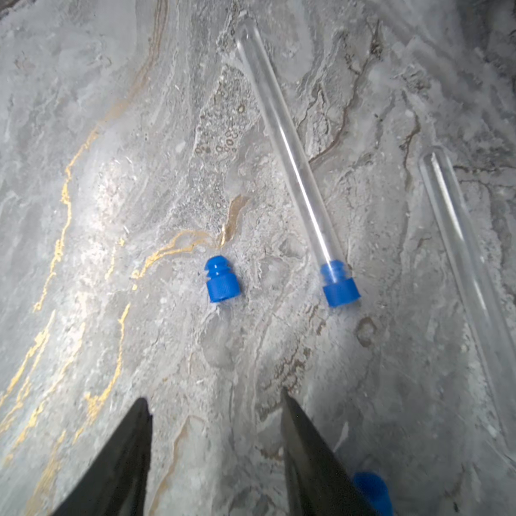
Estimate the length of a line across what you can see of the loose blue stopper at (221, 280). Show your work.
Real span: about 2.1 cm
Endpoints: (215, 256), (226, 299)
Span in the image = sqrt((226 - 215)^2 + (299 - 256)^2) = 44 px
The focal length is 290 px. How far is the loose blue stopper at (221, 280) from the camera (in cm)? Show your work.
Distance = focal length * real span / span in the image = 290 * 2.1 / 44 = 13.8 cm
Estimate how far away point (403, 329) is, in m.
0.153
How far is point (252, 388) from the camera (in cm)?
14.7
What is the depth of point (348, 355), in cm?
15.1
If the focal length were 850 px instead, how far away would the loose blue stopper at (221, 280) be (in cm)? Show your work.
Distance = focal length * real span / span in the image = 850 * 2.1 / 44 = 40.6 cm
